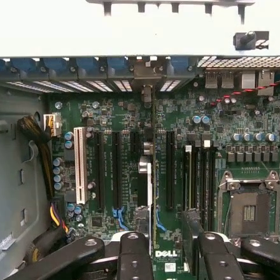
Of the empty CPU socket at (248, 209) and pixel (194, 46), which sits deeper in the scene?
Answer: The farther one is the empty CPU socket at (248, 209).
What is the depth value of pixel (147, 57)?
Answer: Its depth is about 17.2 cm.
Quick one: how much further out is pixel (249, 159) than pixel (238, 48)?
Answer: Approximately 14.8 cm.
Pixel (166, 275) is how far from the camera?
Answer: About 30.1 cm.
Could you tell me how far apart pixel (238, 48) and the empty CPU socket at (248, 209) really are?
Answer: My estimate is 22.0 cm.
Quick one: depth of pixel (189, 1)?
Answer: It's about 28.8 cm away.
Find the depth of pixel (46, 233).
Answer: The camera is 23.9 cm from pixel (46, 233).
